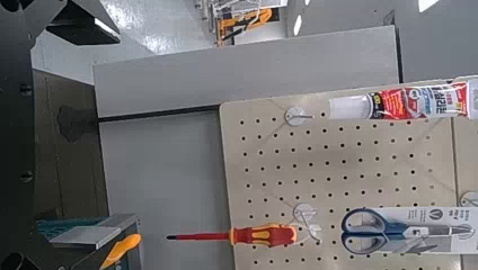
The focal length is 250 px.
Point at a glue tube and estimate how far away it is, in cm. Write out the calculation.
Location: (445, 100)
Edge pixels: (403, 88), (403, 118)
Span in the image = 118 - 88 = 30 px
Physical span ≈ 4.1 cm
Distance = focal length × physical span / span in the image = 250 × 4.1 / 30 = 34.2 cm
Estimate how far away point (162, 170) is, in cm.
48.9
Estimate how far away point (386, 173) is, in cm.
42.7
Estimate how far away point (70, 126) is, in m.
0.43
